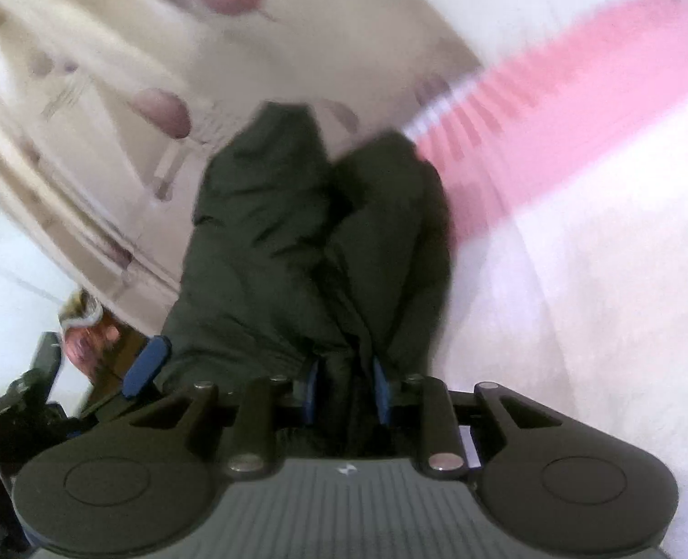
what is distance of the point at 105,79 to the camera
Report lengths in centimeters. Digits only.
47.0
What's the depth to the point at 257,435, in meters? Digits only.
0.063
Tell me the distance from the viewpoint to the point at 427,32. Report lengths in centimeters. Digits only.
39.2
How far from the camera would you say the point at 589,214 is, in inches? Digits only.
4.8
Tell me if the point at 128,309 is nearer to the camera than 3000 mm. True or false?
true
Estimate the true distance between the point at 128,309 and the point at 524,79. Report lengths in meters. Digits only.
1.377
